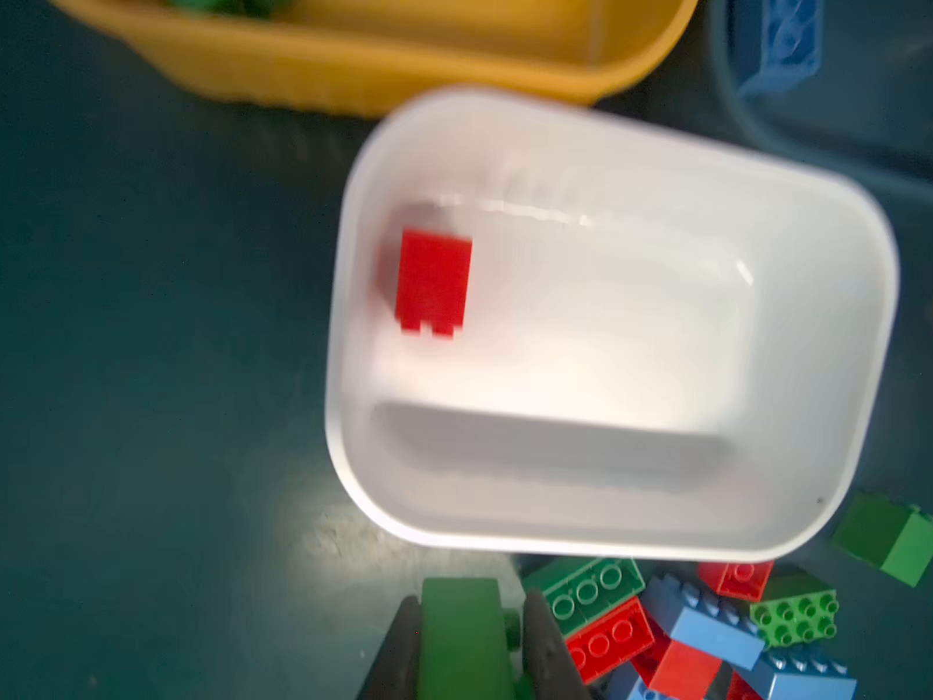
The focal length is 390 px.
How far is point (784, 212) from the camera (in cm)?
17.5
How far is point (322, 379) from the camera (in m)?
0.208
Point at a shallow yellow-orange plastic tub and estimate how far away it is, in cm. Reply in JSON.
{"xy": [344, 56], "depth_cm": 13.6}
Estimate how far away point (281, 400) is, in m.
0.207
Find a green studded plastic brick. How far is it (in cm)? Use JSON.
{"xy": [884, 533], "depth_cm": 24.8}
